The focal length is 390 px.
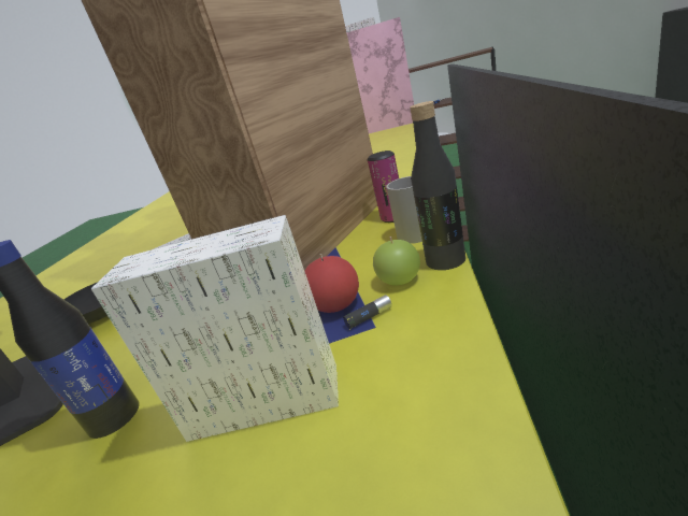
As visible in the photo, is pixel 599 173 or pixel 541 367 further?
pixel 541 367

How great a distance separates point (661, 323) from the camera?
1.385 ft

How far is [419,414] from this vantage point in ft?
1.193

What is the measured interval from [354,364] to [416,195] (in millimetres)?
248

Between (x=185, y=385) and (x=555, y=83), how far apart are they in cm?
66.9

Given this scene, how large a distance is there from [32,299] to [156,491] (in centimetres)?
22.1

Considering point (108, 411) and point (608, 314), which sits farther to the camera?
point (608, 314)

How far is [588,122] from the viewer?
1.654ft

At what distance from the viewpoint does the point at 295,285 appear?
333 mm

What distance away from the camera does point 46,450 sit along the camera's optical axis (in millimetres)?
446

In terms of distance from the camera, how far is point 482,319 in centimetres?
45.9

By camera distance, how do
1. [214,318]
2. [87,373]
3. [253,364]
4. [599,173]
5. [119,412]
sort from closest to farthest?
[214,318], [253,364], [87,373], [119,412], [599,173]

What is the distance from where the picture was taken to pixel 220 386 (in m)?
0.376

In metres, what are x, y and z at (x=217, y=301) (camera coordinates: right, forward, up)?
(-0.108, 0.336, -0.037)

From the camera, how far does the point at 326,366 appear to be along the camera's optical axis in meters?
0.383

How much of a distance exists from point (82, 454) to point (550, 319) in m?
0.828

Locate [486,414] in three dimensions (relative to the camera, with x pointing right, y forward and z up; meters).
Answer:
(0.126, 0.346, -0.138)
